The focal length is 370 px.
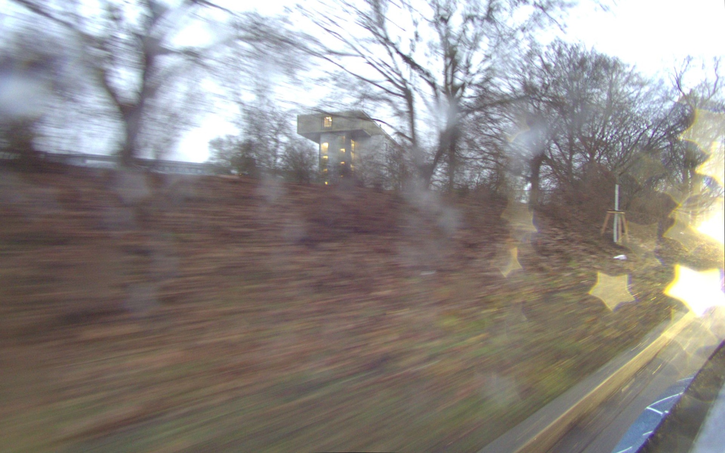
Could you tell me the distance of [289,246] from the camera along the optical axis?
6175 mm

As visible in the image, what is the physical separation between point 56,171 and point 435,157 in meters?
7.87

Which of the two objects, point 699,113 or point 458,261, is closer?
point 458,261

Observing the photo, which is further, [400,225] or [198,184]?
[400,225]

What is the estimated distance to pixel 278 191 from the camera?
830 cm

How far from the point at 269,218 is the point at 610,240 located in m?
12.3

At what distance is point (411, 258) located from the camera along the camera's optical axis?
7113 millimetres

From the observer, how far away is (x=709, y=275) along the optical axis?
32.2ft

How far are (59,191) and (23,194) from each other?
39 centimetres

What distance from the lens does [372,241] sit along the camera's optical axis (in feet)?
24.0

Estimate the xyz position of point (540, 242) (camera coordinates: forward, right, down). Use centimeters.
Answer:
(1043, 510, 56)

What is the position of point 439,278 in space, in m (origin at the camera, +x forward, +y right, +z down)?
(6.70, 1.46, 0.96)

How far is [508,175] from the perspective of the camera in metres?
15.3

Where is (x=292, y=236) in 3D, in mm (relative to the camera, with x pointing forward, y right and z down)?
(6394, -1115, 240)

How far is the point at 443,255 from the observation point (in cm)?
751

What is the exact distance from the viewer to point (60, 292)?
3.59 meters

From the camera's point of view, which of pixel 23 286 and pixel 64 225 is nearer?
pixel 23 286

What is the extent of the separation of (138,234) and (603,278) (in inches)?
362

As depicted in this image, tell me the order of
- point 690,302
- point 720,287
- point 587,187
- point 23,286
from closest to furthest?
point 23,286, point 690,302, point 720,287, point 587,187

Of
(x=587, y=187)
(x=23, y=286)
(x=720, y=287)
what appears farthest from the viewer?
(x=587, y=187)

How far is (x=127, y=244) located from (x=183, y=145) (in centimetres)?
288

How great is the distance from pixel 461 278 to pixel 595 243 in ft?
27.2

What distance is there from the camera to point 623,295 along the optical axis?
6.85 metres
